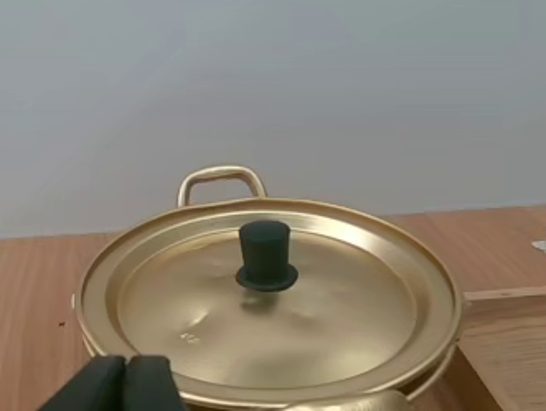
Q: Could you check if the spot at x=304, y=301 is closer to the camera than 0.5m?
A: yes
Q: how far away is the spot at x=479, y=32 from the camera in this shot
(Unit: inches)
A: roughly 18.8in
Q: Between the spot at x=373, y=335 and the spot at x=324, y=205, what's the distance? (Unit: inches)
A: roughly 4.3in
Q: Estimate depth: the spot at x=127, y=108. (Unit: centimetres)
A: roughly 44.7cm
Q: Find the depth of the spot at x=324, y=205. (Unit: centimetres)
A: roughly 36.1cm
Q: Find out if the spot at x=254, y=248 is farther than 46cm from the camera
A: no
